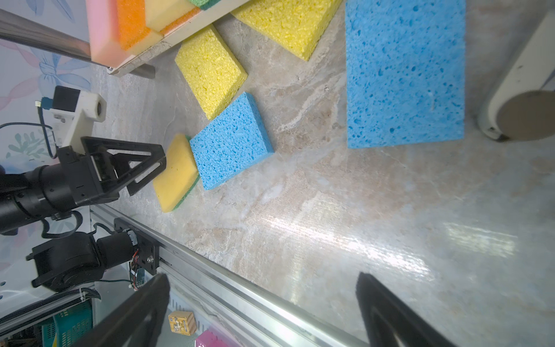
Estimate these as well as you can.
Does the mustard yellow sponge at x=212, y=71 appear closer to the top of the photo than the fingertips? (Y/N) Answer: Y
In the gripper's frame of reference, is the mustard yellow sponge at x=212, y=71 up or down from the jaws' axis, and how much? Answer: 8.6 centimetres up
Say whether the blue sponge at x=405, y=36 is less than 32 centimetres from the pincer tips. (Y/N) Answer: Y
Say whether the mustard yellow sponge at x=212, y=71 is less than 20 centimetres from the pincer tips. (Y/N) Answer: N
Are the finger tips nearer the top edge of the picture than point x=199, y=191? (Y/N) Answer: N
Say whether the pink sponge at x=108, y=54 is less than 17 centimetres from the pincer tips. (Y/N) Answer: N
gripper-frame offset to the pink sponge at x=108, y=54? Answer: 22.3 centimetres left, 10.6 centimetres up, 25.0 centimetres forward
